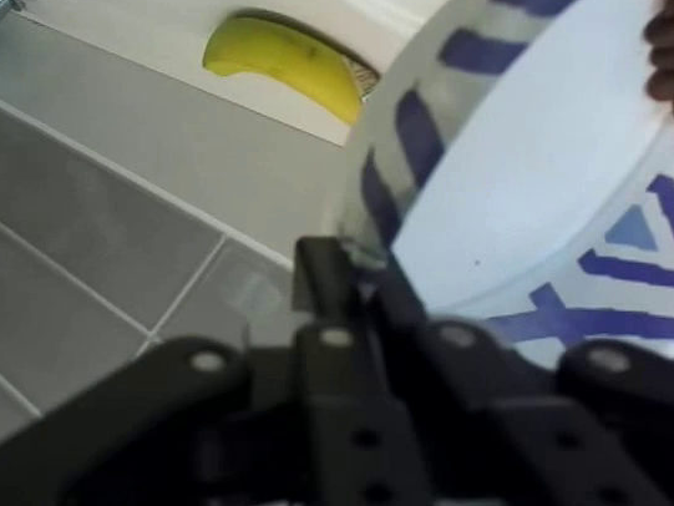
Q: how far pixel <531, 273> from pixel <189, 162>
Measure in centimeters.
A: ~59.5 centimeters
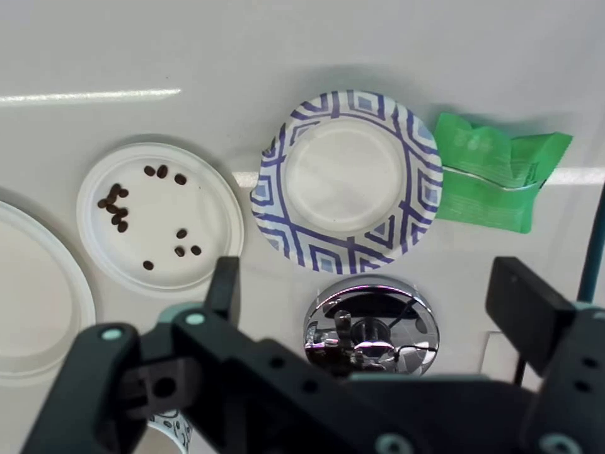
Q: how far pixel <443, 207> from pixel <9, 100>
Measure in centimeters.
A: ~37.1 centimeters
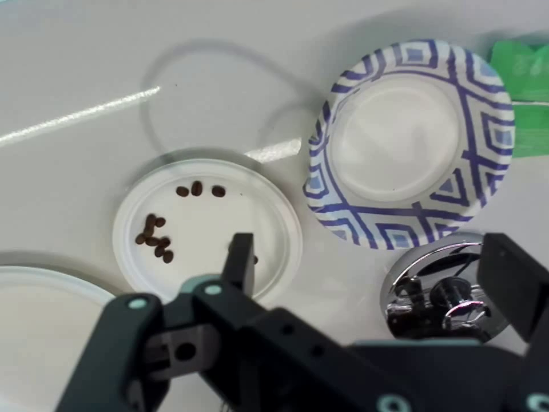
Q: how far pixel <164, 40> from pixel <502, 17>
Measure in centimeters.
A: ~22.6 centimeters
